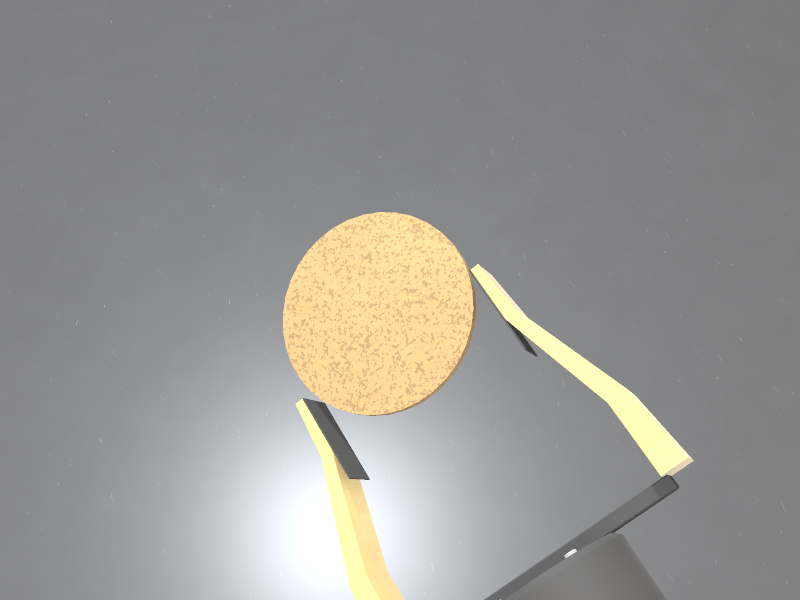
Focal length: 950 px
what is distance between the coaster at (379, 314) and the spot at (55, 391)
(Unit: metres) Return JSON.

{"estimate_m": 1.00}

what is distance between the spot at (751, 0) and the spot at (296, 121)
(Unit: metres) Return JSON.

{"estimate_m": 0.86}

what is distance between the spot at (666, 529) and the spot at (45, 468)
(Unit: metres) Return JSON.

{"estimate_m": 0.79}

what is distance between the spot at (369, 430) and the spot at (377, 575)
(Unit: metres) Return JSON.

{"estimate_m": 0.85}

